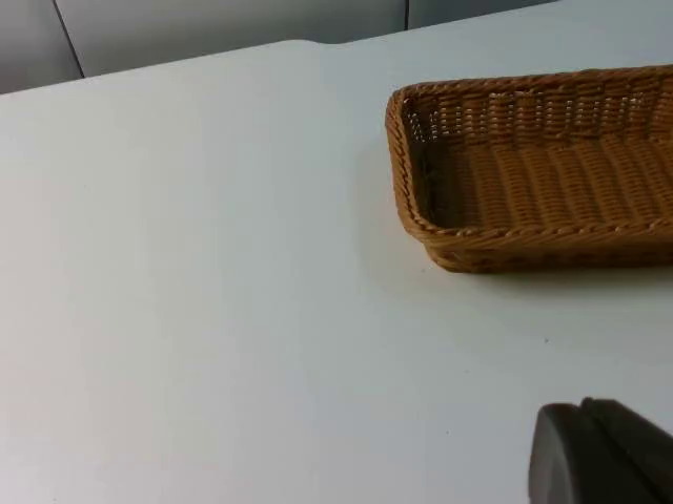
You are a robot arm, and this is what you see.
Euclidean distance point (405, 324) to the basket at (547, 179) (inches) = 8.1
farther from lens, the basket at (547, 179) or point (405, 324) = basket at (547, 179)
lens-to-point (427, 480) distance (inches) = 16.1
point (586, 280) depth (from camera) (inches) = 20.0
